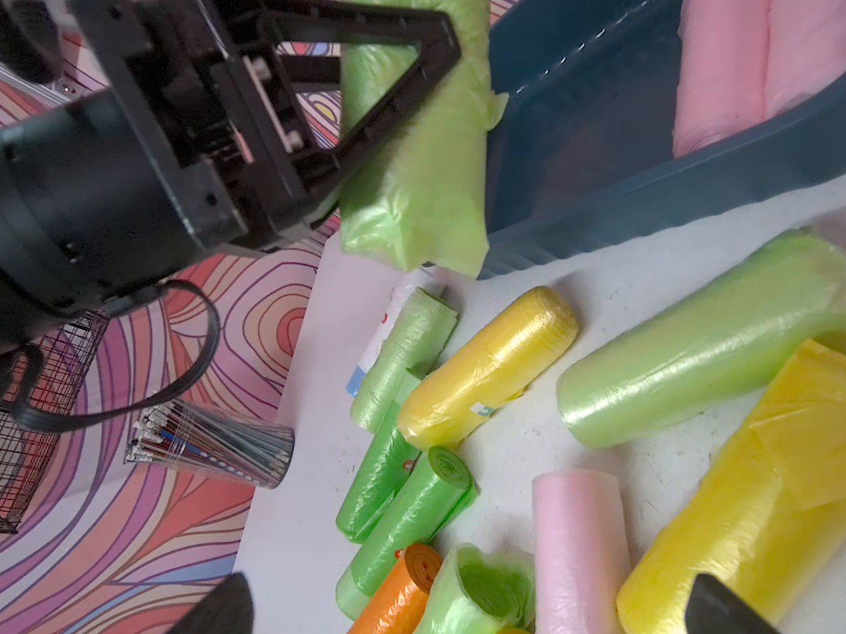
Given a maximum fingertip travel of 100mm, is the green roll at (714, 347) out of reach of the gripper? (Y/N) Y
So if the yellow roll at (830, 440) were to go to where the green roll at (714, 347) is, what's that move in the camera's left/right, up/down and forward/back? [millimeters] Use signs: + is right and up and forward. [-15, 30, 51]
